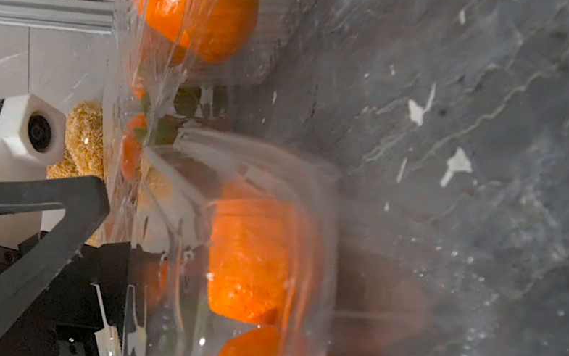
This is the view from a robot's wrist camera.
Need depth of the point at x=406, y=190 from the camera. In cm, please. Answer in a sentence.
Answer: The camera sees the point at x=406, y=190 at a depth of 17.2 centimetres.
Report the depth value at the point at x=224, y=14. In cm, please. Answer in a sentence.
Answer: The distance between the lens and the point at x=224, y=14 is 22.3 centimetres.
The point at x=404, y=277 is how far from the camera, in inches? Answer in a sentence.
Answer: The camera sees the point at x=404, y=277 at a depth of 6.6 inches.
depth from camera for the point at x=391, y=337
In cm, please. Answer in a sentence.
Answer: The point at x=391, y=337 has a depth from the camera of 17.1 centimetres.
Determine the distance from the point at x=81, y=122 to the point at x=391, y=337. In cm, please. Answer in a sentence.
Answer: The point at x=81, y=122 and the point at x=391, y=337 are 48.8 centimetres apart.
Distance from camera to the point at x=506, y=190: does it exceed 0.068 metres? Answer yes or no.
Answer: yes
